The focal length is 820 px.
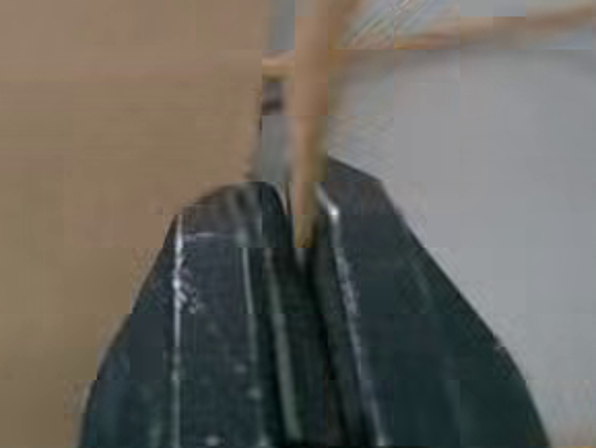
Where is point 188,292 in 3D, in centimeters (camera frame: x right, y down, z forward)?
(-0.9, 0.6, 6.9)

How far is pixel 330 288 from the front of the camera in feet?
0.226

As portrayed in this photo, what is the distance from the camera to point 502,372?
0.213 feet

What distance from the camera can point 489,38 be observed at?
6.47 inches

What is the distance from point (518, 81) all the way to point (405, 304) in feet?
0.337

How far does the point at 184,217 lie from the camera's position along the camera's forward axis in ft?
0.252

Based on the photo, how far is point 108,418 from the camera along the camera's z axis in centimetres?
6.1

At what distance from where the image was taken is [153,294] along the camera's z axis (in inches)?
2.75

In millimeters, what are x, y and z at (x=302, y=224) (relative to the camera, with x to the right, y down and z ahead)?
(0, 0, 78)

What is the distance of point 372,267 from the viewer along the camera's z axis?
0.070 metres

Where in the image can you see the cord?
[328, 44]

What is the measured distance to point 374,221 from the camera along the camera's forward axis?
2.95 inches
